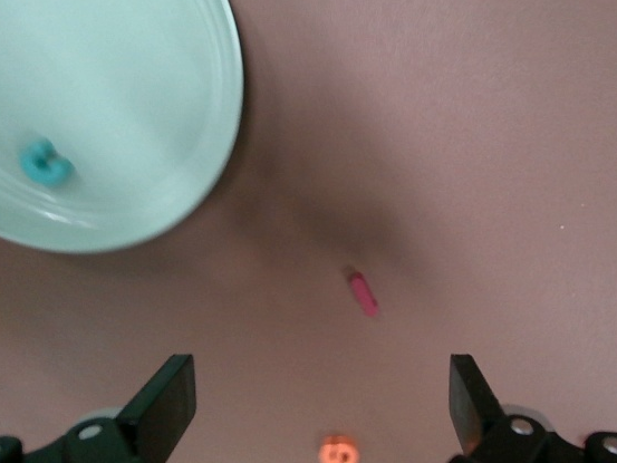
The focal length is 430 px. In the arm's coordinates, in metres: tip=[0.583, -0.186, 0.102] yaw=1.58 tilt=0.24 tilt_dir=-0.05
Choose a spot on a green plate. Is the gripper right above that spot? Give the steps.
Green plate: pixel (202, 167)
Where the gripper would land: (335, 244)
Gap right in the picture ≈ -0.069 m
Gap up in the picture ≈ 0.055 m
Picture right, in the arm's axes = (cos(yaw), sin(yaw)) = (cos(1.58), sin(1.58)) = (-0.009, 1.000)
Picture up, in the arm's axes = (-sin(yaw), cos(yaw)) = (-1.000, -0.009)
Move = gap right × picture right + gap up × picture up = -0.069 × (-0.009, 1.000) + 0.055 × (-1.000, -0.009) = (-0.054, -0.069) m
New position = tip + move = (0.583, -0.186) + (-0.054, -0.069) = (0.529, -0.255) m
Distance to move = √((-0.054)² + (-0.069)²) = 0.088 m
Lined up (within 0.02 m)? 0.088 ≥ 0.02, so no
